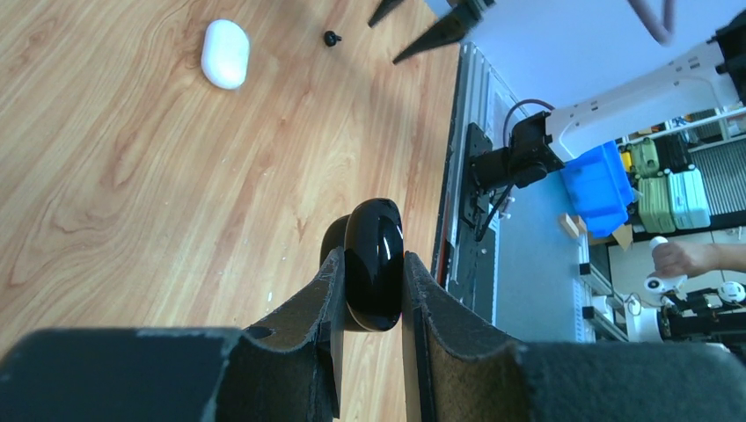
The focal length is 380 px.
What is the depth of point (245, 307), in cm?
32.3
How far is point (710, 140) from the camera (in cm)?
383.6
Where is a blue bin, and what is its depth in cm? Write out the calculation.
Position in the image: (594, 176)
Opposite edges: (571, 202), (627, 181)
Size in pixels = sqrt((627 - 571)^2 + (202 - 181)^2) = 60 px
Real size ≈ 15.6 cm
Depth = focal length * real size / size in pixels = 380 * 15.6 / 60 = 98.8 cm
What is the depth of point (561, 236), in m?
0.892
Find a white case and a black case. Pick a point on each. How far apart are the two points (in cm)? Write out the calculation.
White case: pixel (690, 206), depth ≈ 337.6 cm
Black case: pixel (672, 147), depth ≈ 364.7 cm
Difference in the image plane ≈ 58.0 cm
Depth difference = 364.7 - 337.6 = 27.1 cm
Distance = sqrt(difference in the image plane^2 + depth difference^2) = sqrt(58.0^2 + 27.1^2) = 64.0 cm
